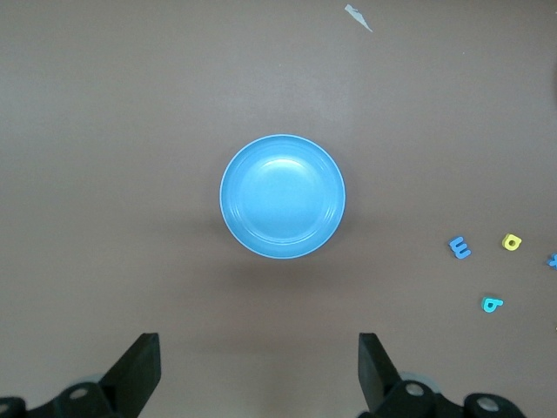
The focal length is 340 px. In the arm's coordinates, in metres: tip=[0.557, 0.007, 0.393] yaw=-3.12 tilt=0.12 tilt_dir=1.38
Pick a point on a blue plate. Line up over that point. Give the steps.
Blue plate: at (282, 197)
Where the gripper would land: (281, 201)
Error right in the image ≈ 0.002 m
Error up in the image ≈ 0.006 m
Image right, in the arm's axes = (cos(yaw), sin(yaw)) = (cos(-3.12), sin(-3.12)) = (-1.000, -0.022)
Image up, in the arm's axes = (-sin(yaw), cos(yaw)) = (0.022, -1.000)
Move = error right × image right + error up × image up = 0.002 × (-1.000, -0.022) + 0.006 × (0.022, -1.000) = (-0.002, -0.006) m
Goal = tip + move = (0.557, 0.007) + (-0.002, -0.006) = (0.555, 0.001) m
Length of the move = √((-0.002)² + (-0.006)²) = 0.006 m
Lined up before the move (within 0.02 m)? 0.006 < 0.02, so yes
